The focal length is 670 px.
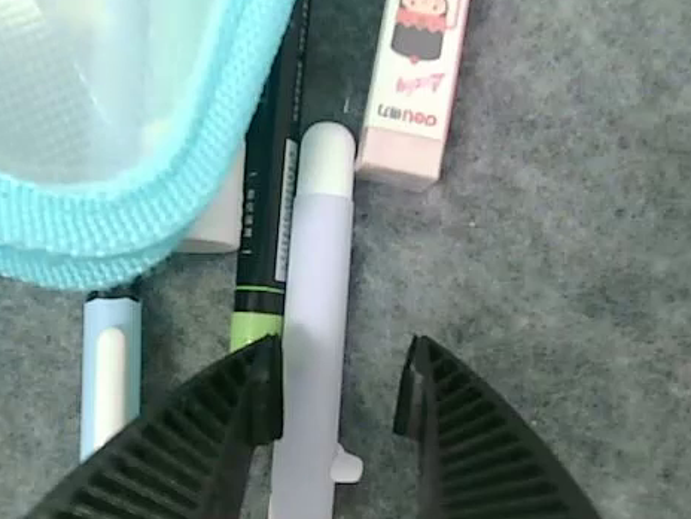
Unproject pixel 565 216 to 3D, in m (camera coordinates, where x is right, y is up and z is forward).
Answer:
(0.046, 0.009, 0.142)

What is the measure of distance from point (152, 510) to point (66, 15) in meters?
0.101

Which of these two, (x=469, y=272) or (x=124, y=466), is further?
(x=469, y=272)

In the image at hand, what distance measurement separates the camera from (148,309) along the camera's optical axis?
0.134m

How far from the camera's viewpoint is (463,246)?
0.458 feet

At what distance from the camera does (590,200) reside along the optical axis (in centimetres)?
14.3

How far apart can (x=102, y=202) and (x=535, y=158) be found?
0.292ft

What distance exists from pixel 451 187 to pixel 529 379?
0.139 ft

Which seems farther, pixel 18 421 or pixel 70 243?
pixel 18 421

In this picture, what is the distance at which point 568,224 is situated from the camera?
0.467ft

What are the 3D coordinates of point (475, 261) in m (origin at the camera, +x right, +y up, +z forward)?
(0.027, 0.000, 0.140)

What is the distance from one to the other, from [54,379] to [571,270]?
107 millimetres

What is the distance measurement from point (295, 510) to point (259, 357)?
33 millimetres

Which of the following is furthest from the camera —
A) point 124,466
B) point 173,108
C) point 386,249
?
point 386,249

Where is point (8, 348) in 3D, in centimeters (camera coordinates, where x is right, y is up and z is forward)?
(-6.6, -1.7, 13.1)

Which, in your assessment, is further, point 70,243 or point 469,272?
point 469,272

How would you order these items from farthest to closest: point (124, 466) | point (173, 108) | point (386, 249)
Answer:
point (386, 249)
point (173, 108)
point (124, 466)

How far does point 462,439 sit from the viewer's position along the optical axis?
0.097 metres

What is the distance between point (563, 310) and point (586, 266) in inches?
0.42

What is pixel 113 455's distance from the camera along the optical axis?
0.298 feet

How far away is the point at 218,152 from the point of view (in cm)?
10.8

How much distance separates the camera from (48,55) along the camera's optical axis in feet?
0.445

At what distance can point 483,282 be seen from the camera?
139mm
